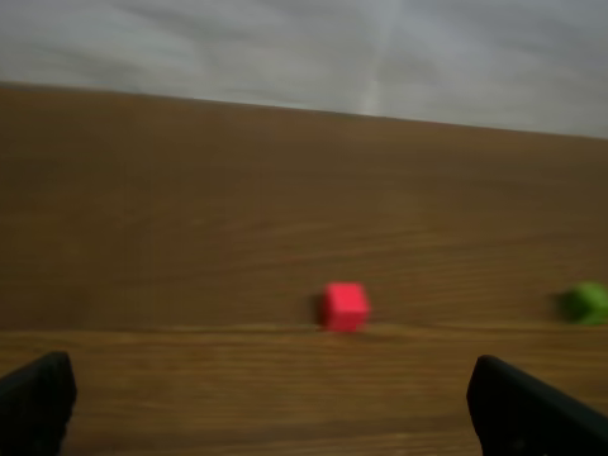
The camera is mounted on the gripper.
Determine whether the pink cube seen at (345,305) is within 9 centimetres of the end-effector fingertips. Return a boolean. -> false
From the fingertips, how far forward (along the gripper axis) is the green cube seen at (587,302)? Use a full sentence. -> Projected onto the approach axis, the distance from the fingertips to the green cube seen at (587,302) comes to 23.5 centimetres.
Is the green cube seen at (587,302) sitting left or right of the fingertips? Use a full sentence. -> Relative to my fingers, the green cube seen at (587,302) is on my right.
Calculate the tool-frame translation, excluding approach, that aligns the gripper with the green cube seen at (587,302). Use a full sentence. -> The alignment correction needed for the green cube seen at (587,302) in the end effector's frame is 26.4 centimetres right and 14.1 centimetres down.
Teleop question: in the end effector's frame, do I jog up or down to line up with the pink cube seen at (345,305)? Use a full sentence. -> To aim directly at the pink cube seen at (345,305), the end effector must shift, in its own frame, down.
